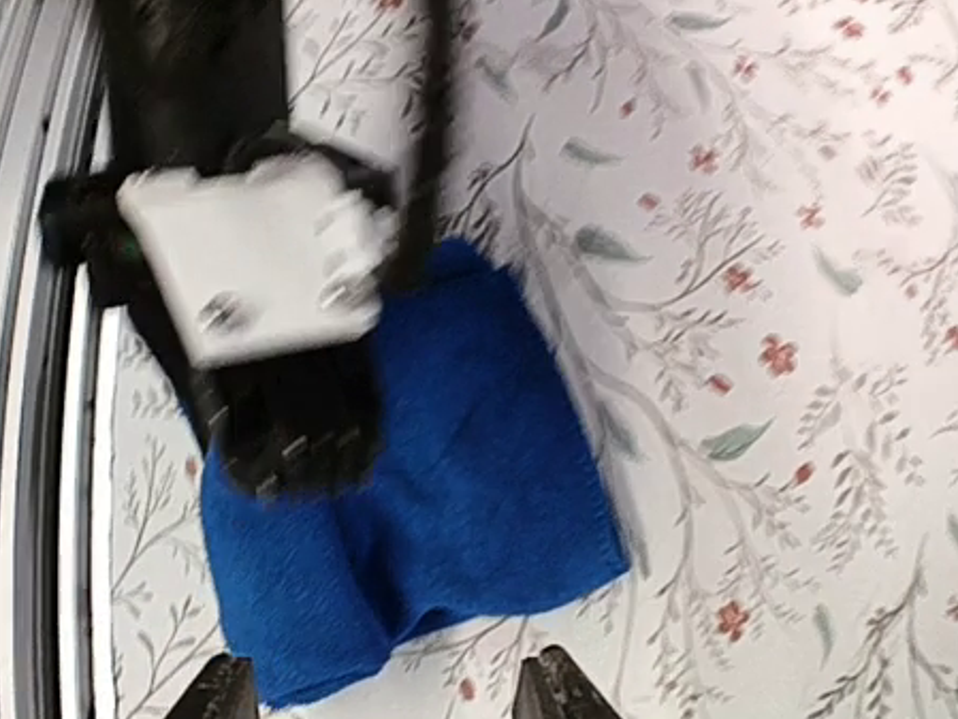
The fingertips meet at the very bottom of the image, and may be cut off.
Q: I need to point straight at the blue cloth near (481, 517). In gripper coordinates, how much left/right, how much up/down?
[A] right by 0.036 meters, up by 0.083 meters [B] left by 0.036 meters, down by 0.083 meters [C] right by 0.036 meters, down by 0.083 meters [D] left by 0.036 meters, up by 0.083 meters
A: C
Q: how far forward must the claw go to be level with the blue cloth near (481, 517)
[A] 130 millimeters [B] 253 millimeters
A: A
